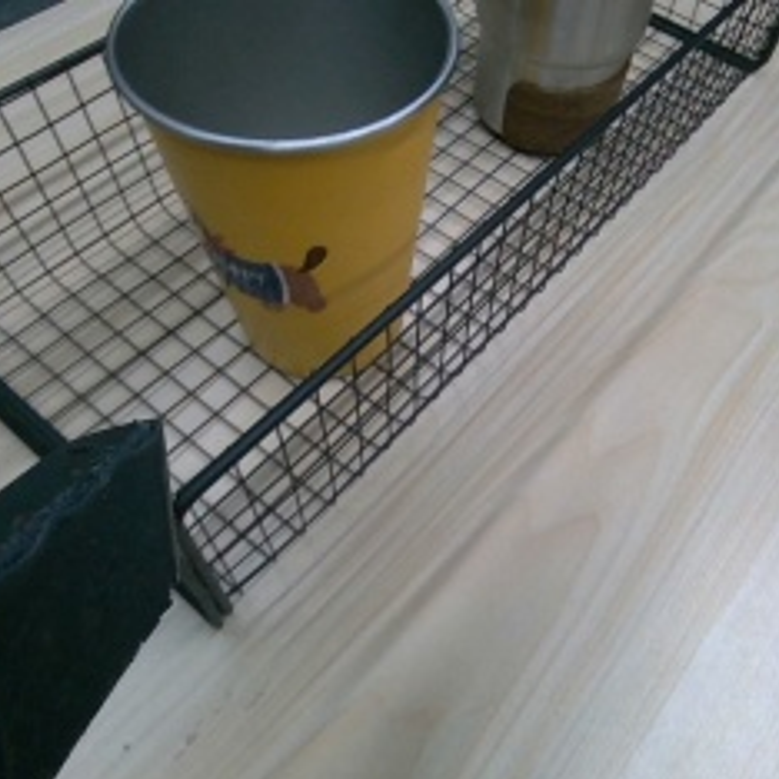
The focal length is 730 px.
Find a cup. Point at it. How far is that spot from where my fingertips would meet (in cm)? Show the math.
Where the fingertips would meet: pixel (507, 447), depth ≈ 11.4 cm
Cup: pixel (557, 41), depth ≈ 27.6 cm
Forward = object depth − fingertip depth = 27.6 − 11.4 = 16.2 cm
Right of the fingertips ≈ 3.3 cm
Down from the fingertips ≈ -14.5 cm
Total distance = √(forward² + right² + down²) = √(16.2² + 3.3² + (-14.5)²) = 22.0 cm
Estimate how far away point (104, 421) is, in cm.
24.8
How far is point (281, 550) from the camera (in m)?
0.227
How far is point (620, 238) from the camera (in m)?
0.306
